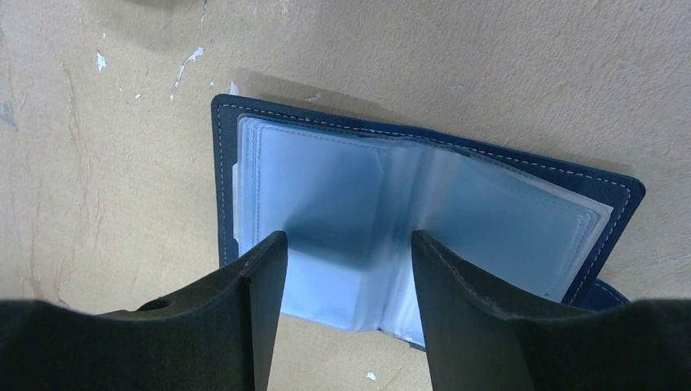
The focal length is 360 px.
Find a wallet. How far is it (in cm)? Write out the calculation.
Pixel: (344, 181)
Opposite edges: (218, 201), (601, 268)
Size in the image = √((601 - 218)² + (268 - 201)²) = 389 px
True size ≈ 15.7 cm
Depth = focal length × true size / size in the image = 360 × 15.7 / 389 = 14.5 cm
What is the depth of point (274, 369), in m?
0.221
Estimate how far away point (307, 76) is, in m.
0.139
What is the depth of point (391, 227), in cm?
14.8
